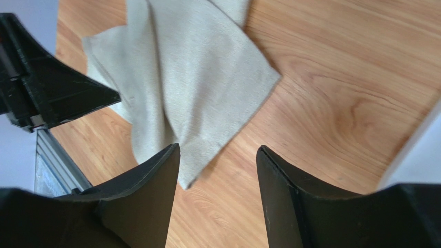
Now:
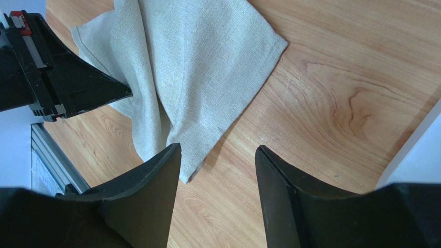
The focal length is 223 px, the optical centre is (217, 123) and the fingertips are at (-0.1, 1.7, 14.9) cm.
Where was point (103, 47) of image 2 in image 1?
[113, 59]
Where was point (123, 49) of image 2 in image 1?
[137, 67]
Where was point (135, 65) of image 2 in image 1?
[146, 82]
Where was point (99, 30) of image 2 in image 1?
[110, 43]
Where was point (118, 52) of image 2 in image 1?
[131, 69]
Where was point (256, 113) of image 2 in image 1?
[264, 120]
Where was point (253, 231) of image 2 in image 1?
[261, 232]
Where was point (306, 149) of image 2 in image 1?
[312, 154]
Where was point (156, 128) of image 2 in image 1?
[160, 139]
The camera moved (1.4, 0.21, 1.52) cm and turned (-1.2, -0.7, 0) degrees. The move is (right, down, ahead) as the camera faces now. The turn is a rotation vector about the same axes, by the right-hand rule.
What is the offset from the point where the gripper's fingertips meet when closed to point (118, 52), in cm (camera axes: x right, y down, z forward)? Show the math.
Match in image 1: (131, 69)
Lens distortion: small
Without the rotation = (131, 69) rotated by (1.2, 0.7, 0) degrees = (134, 64)
Disparity in x = 134 - 118 = 16 px
Pixels from centre = 134 - 217 = -83 px
Depth = (focal length · move right - pixels from centre · move ahead) / disparity = (223 · 1.4 - (-83) · 1.52) / 16 = (312.2 - (-126.16)) / 16 = 438.36 / 16 = 27.4 cm
Right of the camera = (x - centre x) · depth / focal length = (118 - 217) · 27.4 / 223 = -12.2 cm
Down from the camera = (y - centre y) · depth / focal length = (52 - 123) · 27.4 / 223 = -8.7 cm
From the fingertips = (right, down, depth) - fingertips = (-12.2, -8.7, 27.4) - (-0.1, 1.7, 14.9) = (-12.1, -10.4, 12.5) cm
If I closed now, would that point be between the fingertips? no
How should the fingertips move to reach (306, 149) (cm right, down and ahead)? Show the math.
Match in image 1: (312, 154)
Lens distortion: small
Without the rotation = (312, 154) rotated by (1.2, 0.7, 0) degrees = (315, 149)
Disparity in x = 315 - 306 = 9 px, too small to triangulate
Depth ≈ 18.2 cm
Right of the camera = (x - centre x) · depth / focal length = (306 - 217) · 18.2 / 223 = 7.3 cm
Down from the camera = (y - centre y) · depth / focal length = (149 - 123) · 18.2 / 223 = 2.1 cm
From the fingertips = (right, down, depth) - fingertips = (7.3, 2.1, 18.2) - (-0.1, 1.7, 14.9) = (7.4, 0.4, 3.3) cm
If I closed now, would that point be between the fingertips? no
